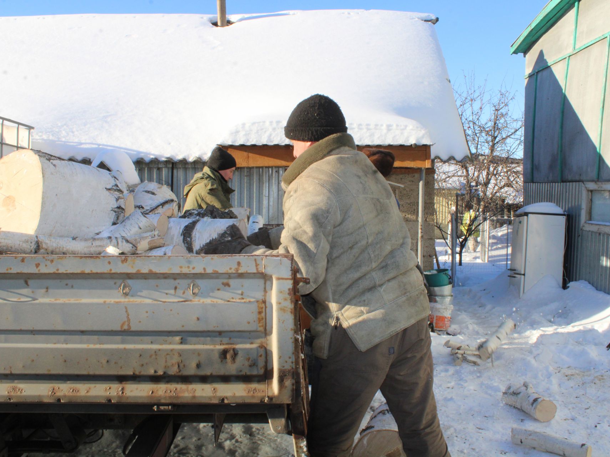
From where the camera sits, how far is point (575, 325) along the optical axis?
5.54 meters

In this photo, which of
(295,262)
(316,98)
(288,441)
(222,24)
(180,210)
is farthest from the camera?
(222,24)

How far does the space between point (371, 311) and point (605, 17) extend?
709 cm

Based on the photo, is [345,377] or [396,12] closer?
[345,377]

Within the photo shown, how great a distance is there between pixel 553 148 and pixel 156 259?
8487mm

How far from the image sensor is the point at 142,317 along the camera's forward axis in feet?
5.82

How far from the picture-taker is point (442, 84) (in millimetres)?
9315

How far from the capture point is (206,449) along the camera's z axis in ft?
9.33

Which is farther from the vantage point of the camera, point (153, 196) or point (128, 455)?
point (153, 196)

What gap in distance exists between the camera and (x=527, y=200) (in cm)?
968

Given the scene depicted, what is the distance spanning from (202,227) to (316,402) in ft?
5.09

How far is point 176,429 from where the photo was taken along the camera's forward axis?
2323mm

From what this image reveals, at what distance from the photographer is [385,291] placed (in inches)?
78.0

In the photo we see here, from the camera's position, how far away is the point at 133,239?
9.39 feet

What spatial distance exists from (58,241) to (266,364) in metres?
1.60

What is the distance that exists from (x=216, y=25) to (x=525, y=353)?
39.1 ft

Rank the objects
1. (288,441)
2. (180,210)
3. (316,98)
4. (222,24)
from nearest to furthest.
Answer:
(316,98), (288,441), (180,210), (222,24)

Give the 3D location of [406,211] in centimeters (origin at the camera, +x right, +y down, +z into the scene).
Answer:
(159, -27, 730)

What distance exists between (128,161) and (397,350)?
379cm

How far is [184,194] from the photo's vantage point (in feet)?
16.4

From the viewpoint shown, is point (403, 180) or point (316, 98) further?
point (403, 180)

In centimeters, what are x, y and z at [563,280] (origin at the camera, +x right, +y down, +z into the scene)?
(417, 85, 750)

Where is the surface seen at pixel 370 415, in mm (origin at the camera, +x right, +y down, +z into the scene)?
(442, 1272, 3178)
